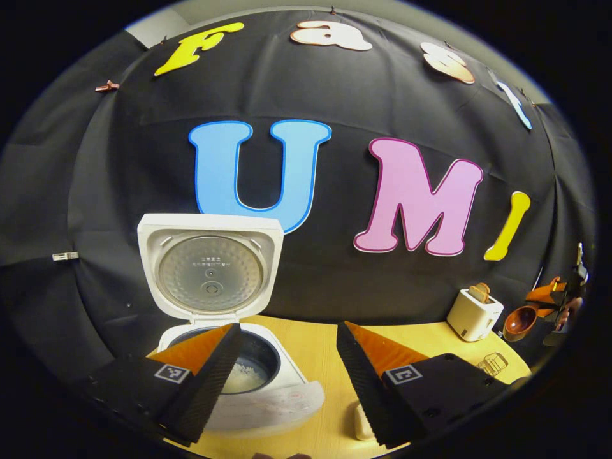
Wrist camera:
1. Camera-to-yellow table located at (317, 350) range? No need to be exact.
498 mm
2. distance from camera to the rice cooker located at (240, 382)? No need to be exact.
292 mm
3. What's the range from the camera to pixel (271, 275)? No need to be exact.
370 mm
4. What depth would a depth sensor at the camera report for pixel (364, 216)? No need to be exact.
463 mm
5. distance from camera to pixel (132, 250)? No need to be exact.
503 mm
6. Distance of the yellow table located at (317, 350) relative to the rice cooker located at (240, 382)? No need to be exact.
269 mm
